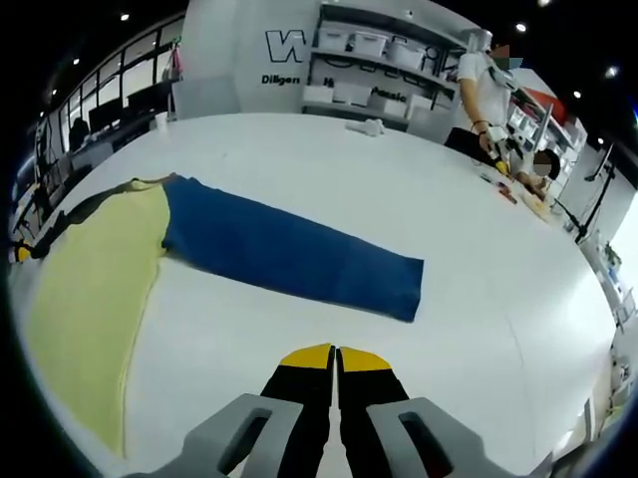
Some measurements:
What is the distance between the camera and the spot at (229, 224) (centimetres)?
~23.7 centimetres
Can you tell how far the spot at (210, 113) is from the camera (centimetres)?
~91.1 centimetres
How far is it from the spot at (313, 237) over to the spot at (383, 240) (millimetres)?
~89 millimetres
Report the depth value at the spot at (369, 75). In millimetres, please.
~1770 millimetres
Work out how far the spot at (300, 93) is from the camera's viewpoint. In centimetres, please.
~192.8 centimetres
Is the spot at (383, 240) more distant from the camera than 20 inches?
no
